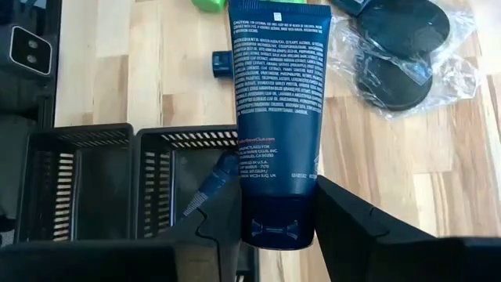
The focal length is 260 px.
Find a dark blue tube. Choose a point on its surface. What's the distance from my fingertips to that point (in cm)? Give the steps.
Where the fingertips would meet: pixel (280, 184), depth ≈ 10.9 cm
Dark blue tube: pixel (279, 30), depth ≈ 8.7 cm
Ahead = object depth − fingertip depth = 8.7 − 10.9 = -2.2 cm
Right of the fingertips ≈ -0.3 cm
Down from the fingertips ≈ -5.6 cm
Distance = √(ahead² + right² + down²) = √((-2.2)² + (-0.3)² + (-5.6)²) = 6.0 cm
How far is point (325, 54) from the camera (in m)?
0.09
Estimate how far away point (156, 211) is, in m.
0.25
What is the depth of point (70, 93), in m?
0.31
